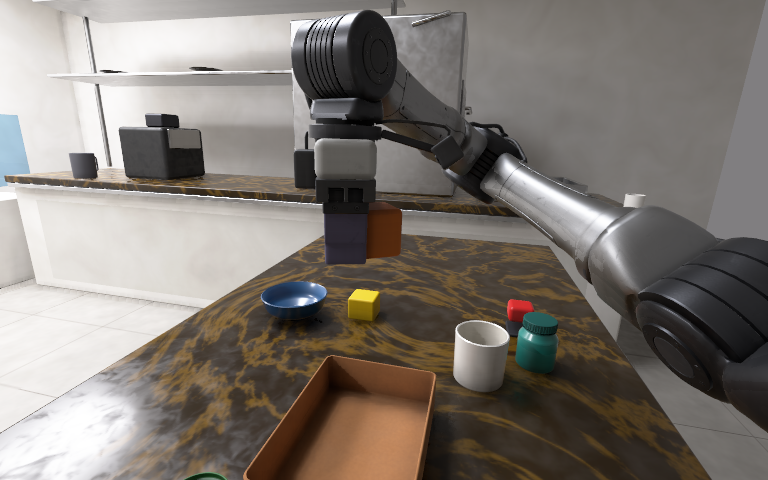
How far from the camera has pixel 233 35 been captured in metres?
3.79

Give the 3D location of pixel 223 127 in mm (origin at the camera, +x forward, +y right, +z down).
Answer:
(4069, -1759, -1233)

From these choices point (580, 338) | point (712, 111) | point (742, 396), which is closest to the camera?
point (742, 396)

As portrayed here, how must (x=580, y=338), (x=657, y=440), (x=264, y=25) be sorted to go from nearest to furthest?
1. (x=657, y=440)
2. (x=580, y=338)
3. (x=264, y=25)

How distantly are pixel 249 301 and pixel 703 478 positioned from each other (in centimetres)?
85.3

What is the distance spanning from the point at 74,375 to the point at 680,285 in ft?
8.46

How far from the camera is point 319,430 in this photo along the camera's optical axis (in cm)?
50.2

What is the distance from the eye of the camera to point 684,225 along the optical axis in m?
0.33

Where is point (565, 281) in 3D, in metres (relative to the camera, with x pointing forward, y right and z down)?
(1.083, 0.529, 0.121)

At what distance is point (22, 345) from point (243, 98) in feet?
9.24

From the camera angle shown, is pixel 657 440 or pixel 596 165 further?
pixel 596 165

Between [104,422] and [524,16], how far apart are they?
12.337 feet

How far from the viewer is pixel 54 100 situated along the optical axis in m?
4.21

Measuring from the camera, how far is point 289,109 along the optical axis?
12.610 feet

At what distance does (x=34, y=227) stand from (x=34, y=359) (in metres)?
1.38

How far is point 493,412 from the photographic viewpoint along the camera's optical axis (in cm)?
55.0

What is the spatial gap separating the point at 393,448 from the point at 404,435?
0.088 feet

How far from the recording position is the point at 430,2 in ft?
10.82

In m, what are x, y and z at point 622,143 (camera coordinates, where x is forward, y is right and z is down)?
(3.222, 2.070, -0.838)

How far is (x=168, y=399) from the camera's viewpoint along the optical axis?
55.9cm

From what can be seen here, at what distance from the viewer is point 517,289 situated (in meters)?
1.01

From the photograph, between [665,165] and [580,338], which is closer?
[580,338]

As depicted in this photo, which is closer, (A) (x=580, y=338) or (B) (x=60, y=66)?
(A) (x=580, y=338)
